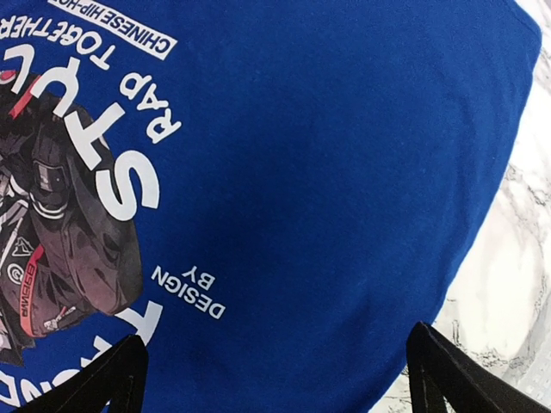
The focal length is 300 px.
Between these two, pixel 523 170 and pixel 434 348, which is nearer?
pixel 434 348

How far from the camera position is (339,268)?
13.1cm

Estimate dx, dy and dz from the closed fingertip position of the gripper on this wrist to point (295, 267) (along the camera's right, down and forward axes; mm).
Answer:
(11, -24, 35)

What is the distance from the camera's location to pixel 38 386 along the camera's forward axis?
113 millimetres

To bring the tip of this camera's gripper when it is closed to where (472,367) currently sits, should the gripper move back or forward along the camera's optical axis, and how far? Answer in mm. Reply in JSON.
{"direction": "back", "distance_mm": 38}

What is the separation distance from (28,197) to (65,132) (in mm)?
38

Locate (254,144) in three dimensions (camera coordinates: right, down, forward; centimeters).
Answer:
(-0.6, -2.6, 12.5)

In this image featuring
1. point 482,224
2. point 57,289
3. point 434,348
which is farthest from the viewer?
point 482,224

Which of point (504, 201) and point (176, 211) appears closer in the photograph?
point (176, 211)

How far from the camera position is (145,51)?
0.386ft

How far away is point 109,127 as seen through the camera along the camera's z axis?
0.384 feet

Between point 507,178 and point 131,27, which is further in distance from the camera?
point 507,178

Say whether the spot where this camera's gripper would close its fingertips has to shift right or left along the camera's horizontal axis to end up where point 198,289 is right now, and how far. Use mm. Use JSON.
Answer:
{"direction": "left", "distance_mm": 32}

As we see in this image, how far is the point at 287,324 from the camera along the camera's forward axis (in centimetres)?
12.9

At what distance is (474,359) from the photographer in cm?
15.0

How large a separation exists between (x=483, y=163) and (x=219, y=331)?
17.0 cm

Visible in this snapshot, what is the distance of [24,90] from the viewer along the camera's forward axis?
4.32 inches

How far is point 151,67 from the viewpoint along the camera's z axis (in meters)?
0.118

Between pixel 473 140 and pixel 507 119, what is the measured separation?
4.3 cm

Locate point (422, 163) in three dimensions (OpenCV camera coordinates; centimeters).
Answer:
(7.7, -2.1, 13.5)

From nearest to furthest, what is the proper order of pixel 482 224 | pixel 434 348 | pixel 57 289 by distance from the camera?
pixel 434 348 → pixel 57 289 → pixel 482 224

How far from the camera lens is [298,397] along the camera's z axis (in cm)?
13.0

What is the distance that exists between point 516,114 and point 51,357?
320mm

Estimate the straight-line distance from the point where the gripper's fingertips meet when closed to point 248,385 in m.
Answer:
0.051

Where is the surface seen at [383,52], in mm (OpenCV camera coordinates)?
(59, -78, 132)

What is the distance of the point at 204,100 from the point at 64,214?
0.084 metres
